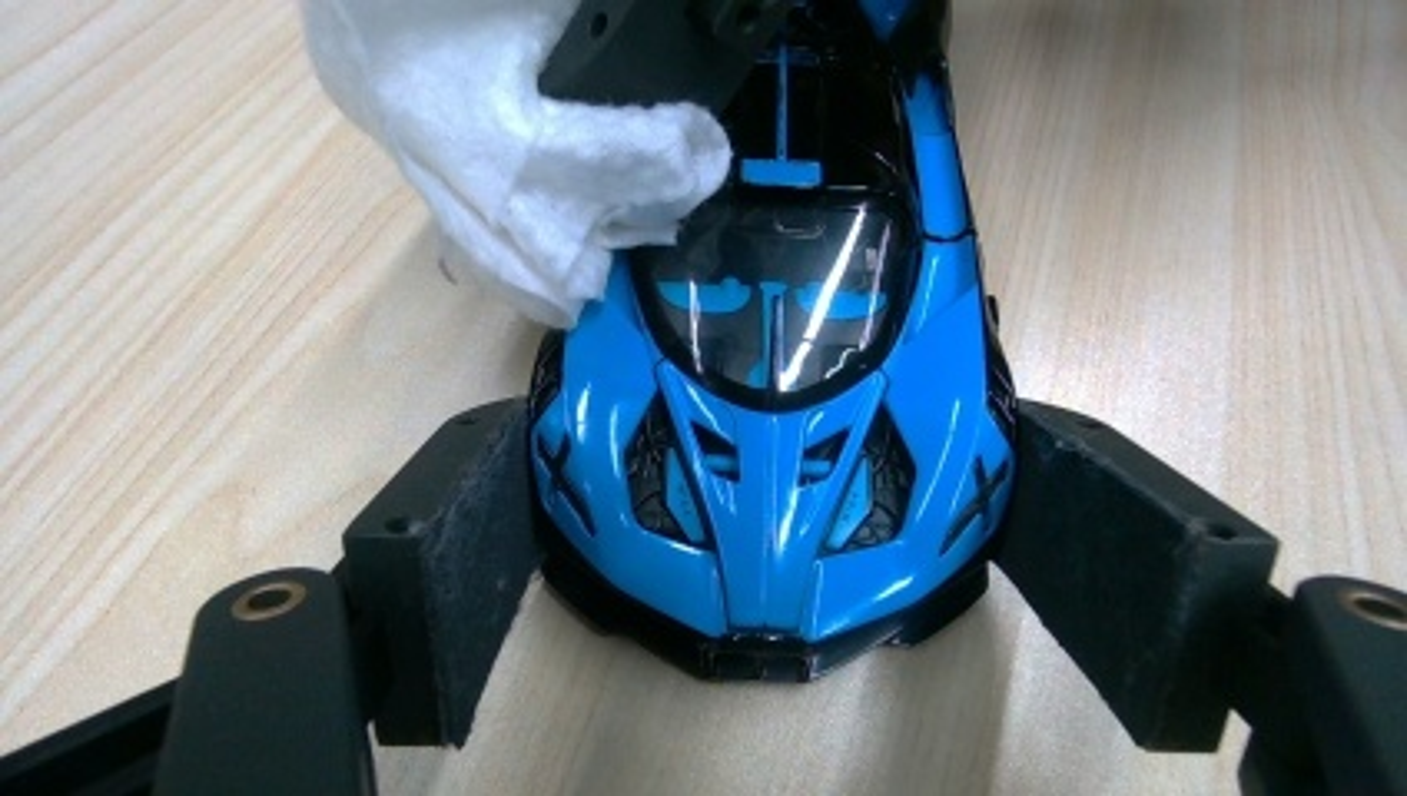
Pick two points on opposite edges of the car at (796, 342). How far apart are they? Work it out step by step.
Physical size ≈ 5.9 cm
Endpoints: (533, 383), (992, 312)
Apparent size = √((992 - 533)² + (383 - 312)²) = 464 px
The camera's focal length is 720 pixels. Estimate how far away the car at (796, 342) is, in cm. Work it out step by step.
Depth = focal length × physical size / apparent size = 720 × 5.9 / 464 = 9.2 cm
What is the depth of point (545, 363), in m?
0.093
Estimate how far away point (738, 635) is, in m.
0.093
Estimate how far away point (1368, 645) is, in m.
0.054
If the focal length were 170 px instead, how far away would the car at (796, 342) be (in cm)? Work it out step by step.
Depth = focal length × physical size / apparent size = 170 × 5.9 / 464 = 2.2 cm
